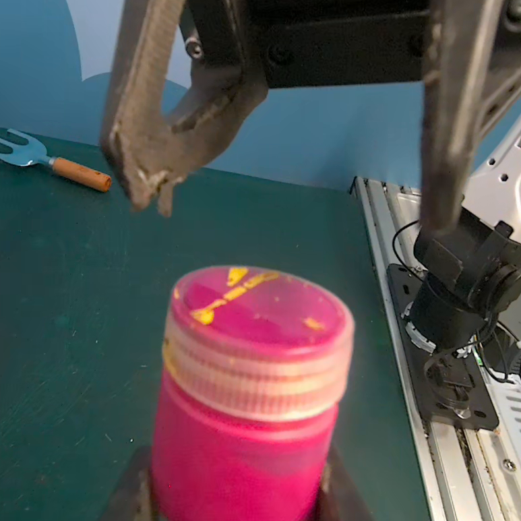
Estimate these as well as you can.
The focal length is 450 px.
What's the camera's distance to the lid at (259, 337), in cm? 7.4 cm
Do you know how wide the lid at (259, 337) is, in cm? 3.2 cm
